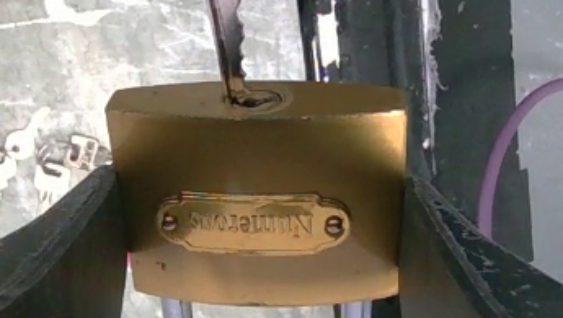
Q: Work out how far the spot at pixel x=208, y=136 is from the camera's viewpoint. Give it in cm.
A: 13.1 centimeters.
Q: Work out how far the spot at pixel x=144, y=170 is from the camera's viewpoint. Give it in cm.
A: 13.6 centimeters.
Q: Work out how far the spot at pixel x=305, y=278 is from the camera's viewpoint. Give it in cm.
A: 14.3 centimeters.
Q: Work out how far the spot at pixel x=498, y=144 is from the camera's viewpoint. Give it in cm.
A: 43.6 centimeters.
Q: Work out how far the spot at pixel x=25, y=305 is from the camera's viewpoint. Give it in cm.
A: 8.3 centimeters.
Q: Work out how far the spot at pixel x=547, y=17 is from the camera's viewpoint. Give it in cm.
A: 41.9 centimeters.
